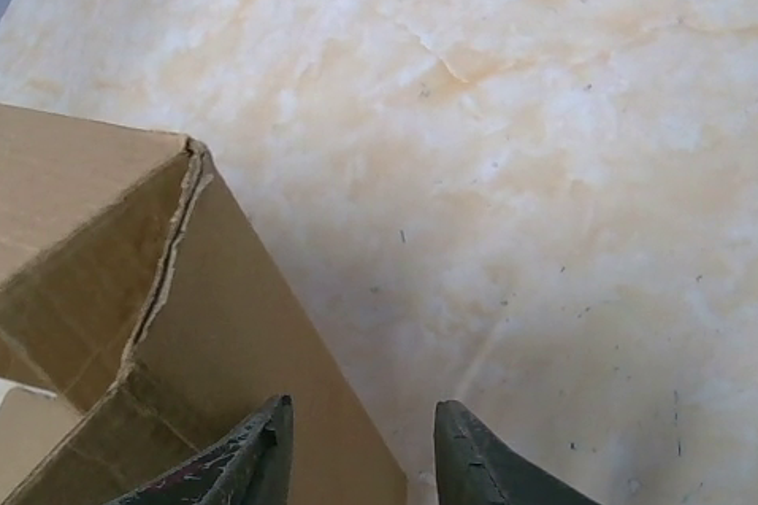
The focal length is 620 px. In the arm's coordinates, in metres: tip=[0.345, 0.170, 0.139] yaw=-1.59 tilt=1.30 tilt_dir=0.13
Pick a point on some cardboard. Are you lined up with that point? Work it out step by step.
Cardboard: pixel (92, 248)
Going straight down, the gripper lands at: (506, 488)
Error right in the picture ≈ -0.038 m
Error up in the picture ≈ 0.029 m
Picture right, in the arm's axes = (cos(yaw), sin(yaw)) = (cos(-1.59), sin(-1.59)) = (-0.019, -1.000)
Picture up, in the arm's axes = (-sin(yaw), cos(yaw)) = (1.000, -0.019)
Move = error right × picture right + error up × picture up = -0.038 × (-0.019, -1.000) + 0.029 × (1.000, -0.019) = (0.030, 0.037) m
Target = tip + move = (0.345, 0.170) + (0.030, 0.037) = (0.375, 0.207) m
Length of the move = √(0.030² + 0.037²) = 0.048 m
Lined up (within 0.02 m)? 0.048 ≥ 0.02, so no
